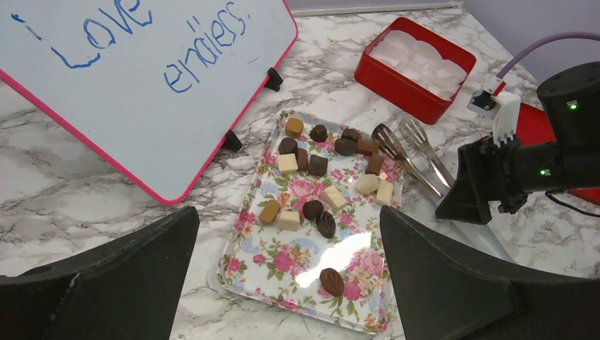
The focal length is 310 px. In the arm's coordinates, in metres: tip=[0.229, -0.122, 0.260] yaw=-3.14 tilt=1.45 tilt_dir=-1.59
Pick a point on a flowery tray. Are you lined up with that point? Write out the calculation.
Flowery tray: pixel (274, 261)
Where the gripper would land if lowered straight down: (259, 307)
Error right in the picture ≈ 0.014 m
Error up in the picture ≈ 0.052 m
Picture right, in the arm's axes = (cos(yaw), sin(yaw)) = (cos(-3.14), sin(-3.14)) = (-1.000, -0.002)
Picture up, in the arm's axes = (-sin(yaw), cos(yaw)) = (0.002, -1.000)
Move = error right × picture right + error up × picture up = 0.014 × (-1.000, -0.002) + 0.052 × (0.002, -1.000) = (-0.014, -0.052) m
Target = tip + move = (0.229, -0.122) + (-0.014, -0.052) = (0.215, -0.174) m
Length of the move = √((-0.014)² + (-0.052)²) = 0.054 m
Lined up (within 0.02 m)? 0.054 ≥ 0.02, so no
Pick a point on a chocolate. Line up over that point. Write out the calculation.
Chocolate: pixel (332, 281)
Where the gripper would land if lowered straight down: (259, 307)
Error right in the picture ≈ 0.084 m
Error up in the picture ≈ 0.027 m
Picture right, in the arm's axes = (cos(yaw), sin(yaw)) = (cos(-3.14), sin(-3.14)) = (-1.000, -0.002)
Picture up, in the arm's axes = (-sin(yaw), cos(yaw)) = (0.002, -1.000)
Move = error right × picture right + error up × picture up = 0.084 × (-1.000, -0.002) + 0.027 × (0.002, -1.000) = (-0.084, -0.027) m
Target = tip + move = (0.229, -0.122) + (-0.084, -0.027) = (0.145, -0.149) m
Length of the move = √((-0.084)² + (-0.027)²) = 0.088 m
Lined up before moving (within 0.02 m)? 0.088 ≥ 0.02, so no
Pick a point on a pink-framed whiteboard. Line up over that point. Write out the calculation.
Pink-framed whiteboard: pixel (140, 70)
Where the gripper would land if lowered straight down: (259, 307)
Error right in the picture ≈ -0.158 m
Error up in the picture ≈ 0.223 m
Picture right, in the arm's axes = (cos(yaw), sin(yaw)) = (cos(-3.14), sin(-3.14)) = (-1.000, -0.002)
Picture up, in the arm's axes = (-sin(yaw), cos(yaw)) = (0.002, -1.000)
Move = error right × picture right + error up × picture up = -0.158 × (-1.000, -0.002) + 0.223 × (0.002, -1.000) = (0.158, -0.223) m
Target = tip + move = (0.229, -0.122) + (0.158, -0.223) = (0.387, -0.345) m
Length of the move = √(0.158² + (-0.223)²) = 0.273 m
Lined up before moving (within 0.02 m)? 0.273 ≥ 0.02, so no
